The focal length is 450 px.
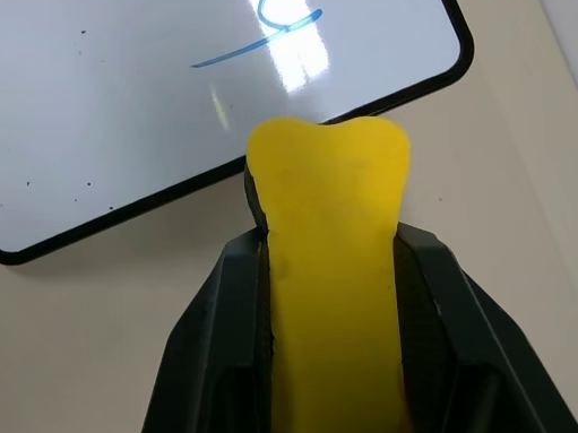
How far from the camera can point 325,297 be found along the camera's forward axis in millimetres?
84

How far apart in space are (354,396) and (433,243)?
0.032 metres

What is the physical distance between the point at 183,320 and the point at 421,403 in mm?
41

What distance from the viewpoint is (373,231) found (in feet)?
0.291

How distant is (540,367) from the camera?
6.4cm

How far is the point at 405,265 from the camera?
0.083 m

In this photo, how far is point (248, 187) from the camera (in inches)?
4.05

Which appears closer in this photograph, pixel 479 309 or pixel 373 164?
pixel 479 309

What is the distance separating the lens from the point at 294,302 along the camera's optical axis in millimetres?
84

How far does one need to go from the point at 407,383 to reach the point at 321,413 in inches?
0.63

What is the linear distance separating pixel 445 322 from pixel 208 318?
0.116ft

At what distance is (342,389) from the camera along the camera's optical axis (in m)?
0.080

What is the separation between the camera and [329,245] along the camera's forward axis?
87 millimetres

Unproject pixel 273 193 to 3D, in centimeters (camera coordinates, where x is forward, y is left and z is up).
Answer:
(8.9, 0.3, 0.5)

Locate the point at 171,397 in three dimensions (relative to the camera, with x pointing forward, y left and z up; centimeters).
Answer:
(6.1, 1.6, -2.5)

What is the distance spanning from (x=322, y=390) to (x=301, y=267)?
2.2 cm

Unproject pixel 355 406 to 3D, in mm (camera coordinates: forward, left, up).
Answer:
(80, -12, -34)

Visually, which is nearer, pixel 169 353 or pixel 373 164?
pixel 169 353

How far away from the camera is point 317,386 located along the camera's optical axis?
3.16 inches

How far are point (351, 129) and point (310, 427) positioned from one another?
60 millimetres
